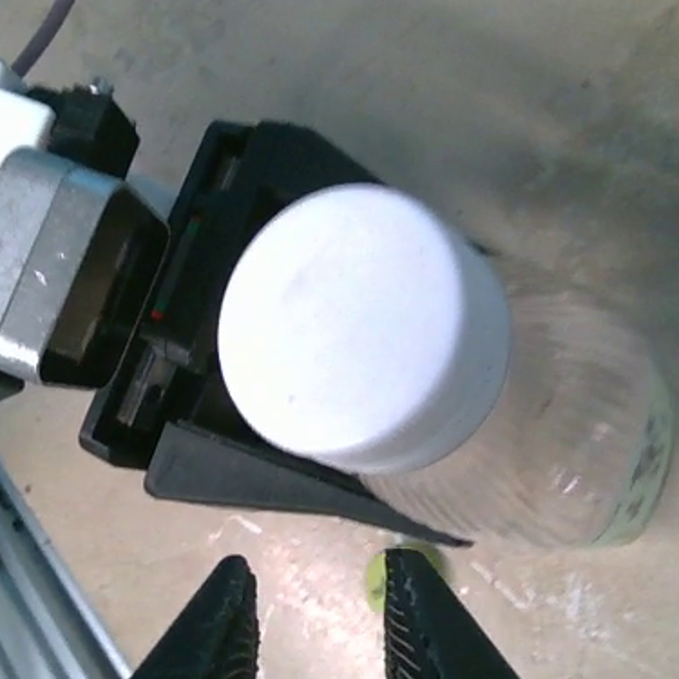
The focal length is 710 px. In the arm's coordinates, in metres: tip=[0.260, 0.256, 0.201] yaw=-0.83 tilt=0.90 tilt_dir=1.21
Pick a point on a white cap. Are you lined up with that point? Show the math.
White cap: at (364, 334)
Spot straight below the gripper: (587, 568)
Gap right in the image ≈ 0.010 m, ignoring height (the point only appears left of the landing spot because of the viewpoint)
Gap up in the image ≈ 0.033 m
Image right, in the arm's axes = (cos(yaw), sin(yaw)) = (cos(-0.83), sin(-0.83)) = (0.675, -0.738)
Image up, in the arm's axes = (-sin(yaw), cos(yaw)) = (0.738, 0.675)
Move = gap right * image right + gap up * image up = 0.010 * (0.675, -0.738) + 0.033 * (0.738, 0.675) = (0.031, 0.015) m
New position = tip + move = (0.260, 0.256) + (0.031, 0.015) = (0.291, 0.271) m
Length of the move = sqrt(0.031^2 + 0.015^2) = 0.034 m
Lined up (within 0.02 m)? 0.034 >= 0.02, so no
